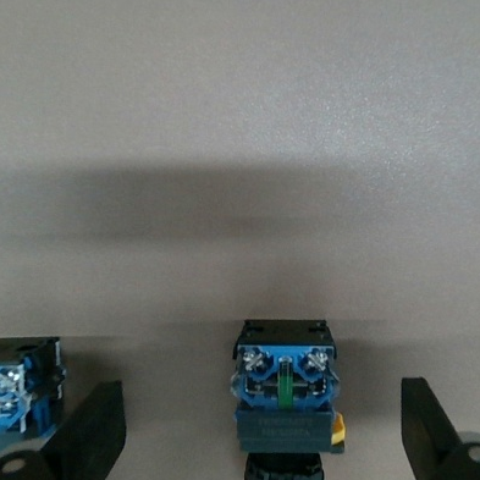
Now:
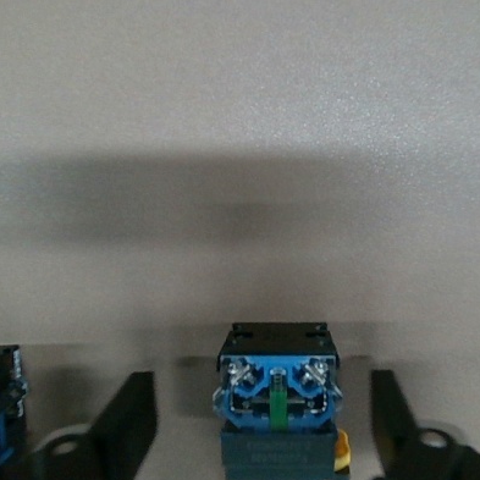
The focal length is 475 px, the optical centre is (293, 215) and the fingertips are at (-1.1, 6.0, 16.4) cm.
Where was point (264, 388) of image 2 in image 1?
[273, 373]
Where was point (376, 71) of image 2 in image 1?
[372, 87]
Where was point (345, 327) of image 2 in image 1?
[341, 323]
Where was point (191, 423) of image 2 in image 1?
[211, 402]
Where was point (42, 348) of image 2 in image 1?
[79, 340]
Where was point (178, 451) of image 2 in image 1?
[200, 425]
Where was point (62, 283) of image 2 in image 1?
[98, 283]
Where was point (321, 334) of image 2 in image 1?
[321, 329]
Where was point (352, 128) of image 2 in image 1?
[349, 143]
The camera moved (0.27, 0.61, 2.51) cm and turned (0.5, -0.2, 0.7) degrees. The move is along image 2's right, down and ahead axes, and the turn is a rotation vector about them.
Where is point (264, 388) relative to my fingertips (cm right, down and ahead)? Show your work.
Same point in image 1: (273, 373)
Lens distortion: small
With the camera's turn undone = (273, 373) rotated by (-0.5, 0.2, -0.7) degrees = (277, 378)
Shift in x = 277 - 264 = 13 px
Pixels from centre = 277 - 293 = -16 px
Depth = (focal length * move right - pixels from centre * move ahead) / shift = (475 * 0.27 - (-16) * 2.51) / 13 = (128.25 - (-40.16)) / 13 = 168.41 / 13 = 13.0 cm
Right of the camera = (x - centre x) * depth / focal length = (264 - 293) * 13.0 / 475 = -0.8 cm
Down from the camera = (y - centre y) * depth / focal length = (388 - 215) * 13.0 / 475 = 4.7 cm
From the fingertips = (right, down, depth) - fingertips = (-0.8, 4.7, 13.0) - (-1.1, 6.0, 16.4) = (0.3, -1.3, -3.4) cm
Between the fingers? maybe
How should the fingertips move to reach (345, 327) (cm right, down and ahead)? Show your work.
Same point in image 1: (341, 323)
Lens distortion: small
With the camera's turn undone = (341, 323) rotated by (-0.5, 0.2, -0.7) degrees = (344, 327)
Shift in x = 344 - 345 = -1 px, too small to triangulate
Estimated depth ≈ 16.1 cm
Right of the camera = (x - centre x) * depth / focal length = (345 - 293) * 16.1 / 475 = 1.8 cm
Down from the camera = (y - centre y) * depth / focal length = (327 - 215) * 16.1 / 475 = 3.8 cm
From the fingertips = (right, down, depth) - fingertips = (1.8, 3.8, 16.1) - (-1.1, 6.0, 16.4) = (2.9, -2.2, -0.3) cm
Between the fingers? no
